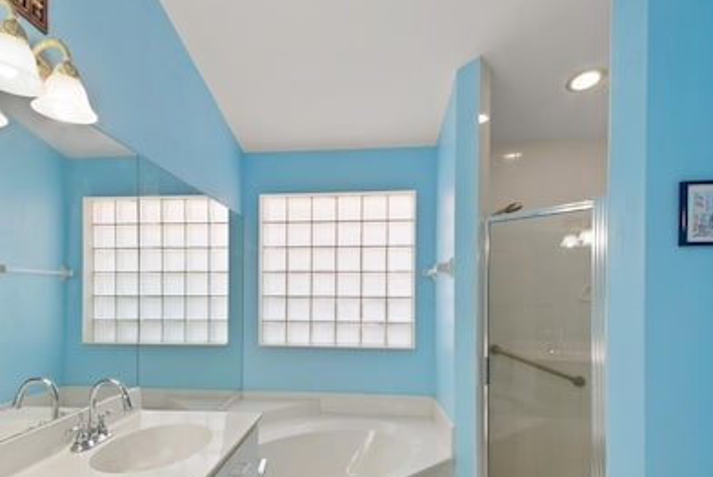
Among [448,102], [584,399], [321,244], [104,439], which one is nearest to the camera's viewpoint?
[104,439]

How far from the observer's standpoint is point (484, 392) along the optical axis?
7.44 feet

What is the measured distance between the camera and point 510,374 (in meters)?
2.30

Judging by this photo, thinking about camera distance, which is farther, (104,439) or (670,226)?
(670,226)

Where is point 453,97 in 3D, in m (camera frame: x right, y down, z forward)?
(0.55, -0.80, 2.70)

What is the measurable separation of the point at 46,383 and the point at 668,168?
231 cm

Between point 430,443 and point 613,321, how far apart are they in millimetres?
1284

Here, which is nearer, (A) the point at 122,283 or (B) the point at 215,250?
(A) the point at 122,283

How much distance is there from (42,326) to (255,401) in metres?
2.11

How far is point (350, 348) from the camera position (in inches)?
125

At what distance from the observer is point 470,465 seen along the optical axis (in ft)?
7.23

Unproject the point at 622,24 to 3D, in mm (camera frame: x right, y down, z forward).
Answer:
(1047, -826, 1926)

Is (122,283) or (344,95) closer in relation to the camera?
(122,283)

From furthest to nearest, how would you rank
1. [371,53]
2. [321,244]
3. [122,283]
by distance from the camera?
[321,244] > [371,53] > [122,283]

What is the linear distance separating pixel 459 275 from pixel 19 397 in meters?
2.10

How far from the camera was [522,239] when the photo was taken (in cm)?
231

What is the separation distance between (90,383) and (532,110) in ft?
9.83

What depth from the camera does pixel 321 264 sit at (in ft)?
11.1

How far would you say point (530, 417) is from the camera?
2.23 meters

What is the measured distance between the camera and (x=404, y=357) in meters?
3.17

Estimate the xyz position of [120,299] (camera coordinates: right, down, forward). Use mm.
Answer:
(-953, 252, 1592)

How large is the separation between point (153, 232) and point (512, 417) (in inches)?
81.8

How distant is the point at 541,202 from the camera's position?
354cm
